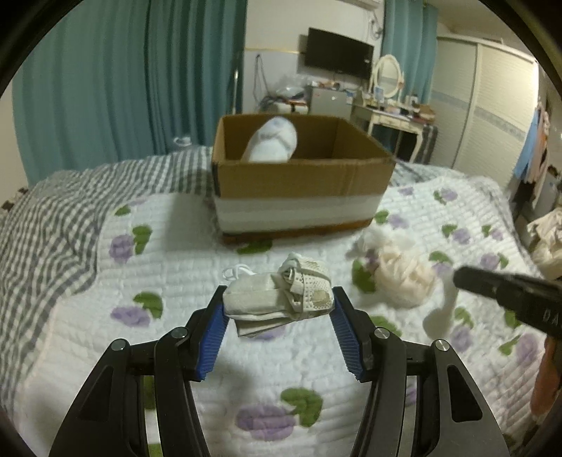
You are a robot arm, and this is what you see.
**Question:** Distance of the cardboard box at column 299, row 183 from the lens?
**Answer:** 8.5 inches.

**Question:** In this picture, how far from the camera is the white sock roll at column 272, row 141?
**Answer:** 10.0 inches.

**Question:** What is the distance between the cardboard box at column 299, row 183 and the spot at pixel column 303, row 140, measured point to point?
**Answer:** 7.7 inches.

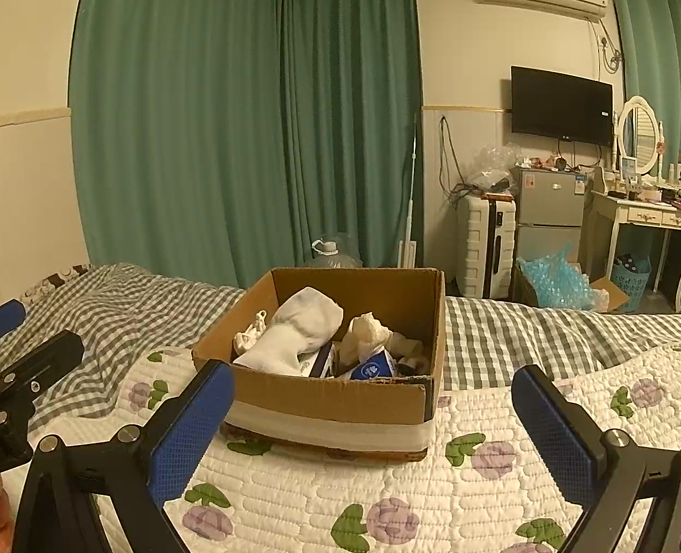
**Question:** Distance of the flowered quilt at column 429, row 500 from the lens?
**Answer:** 9.3 inches.

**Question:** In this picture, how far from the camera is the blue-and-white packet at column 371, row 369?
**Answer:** 13.0 inches.

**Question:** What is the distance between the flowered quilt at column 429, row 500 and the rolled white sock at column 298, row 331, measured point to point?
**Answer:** 8.0 inches.

